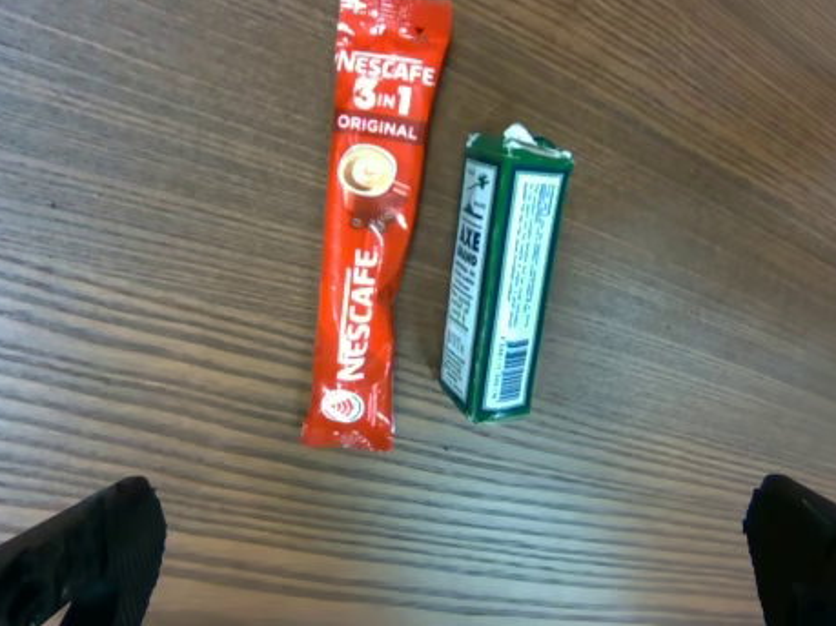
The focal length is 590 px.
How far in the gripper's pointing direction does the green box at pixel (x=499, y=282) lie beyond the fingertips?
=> 106 millimeters.
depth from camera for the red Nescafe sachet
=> 197 millimeters.
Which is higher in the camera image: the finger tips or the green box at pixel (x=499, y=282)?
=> The green box at pixel (x=499, y=282).
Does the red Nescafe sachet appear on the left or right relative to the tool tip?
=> Left.
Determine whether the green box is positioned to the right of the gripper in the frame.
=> Yes.
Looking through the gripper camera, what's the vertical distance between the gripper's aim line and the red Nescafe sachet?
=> 8 millimeters up.
